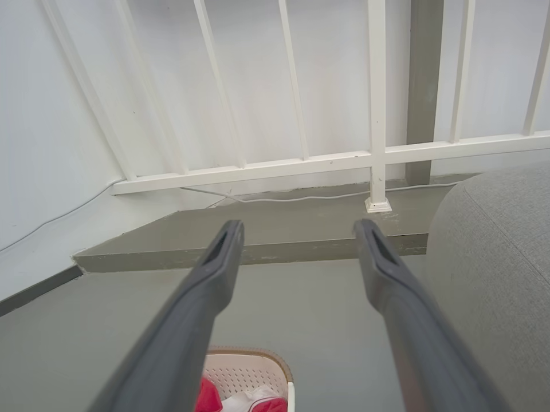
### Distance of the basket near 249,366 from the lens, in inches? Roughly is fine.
19 inches

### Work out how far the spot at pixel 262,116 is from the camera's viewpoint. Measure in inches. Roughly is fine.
40 inches

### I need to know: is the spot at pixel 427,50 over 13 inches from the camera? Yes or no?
yes

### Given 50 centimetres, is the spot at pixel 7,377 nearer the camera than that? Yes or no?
no

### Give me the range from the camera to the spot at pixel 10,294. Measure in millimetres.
895 millimetres

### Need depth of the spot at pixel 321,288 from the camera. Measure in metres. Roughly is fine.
0.72 metres

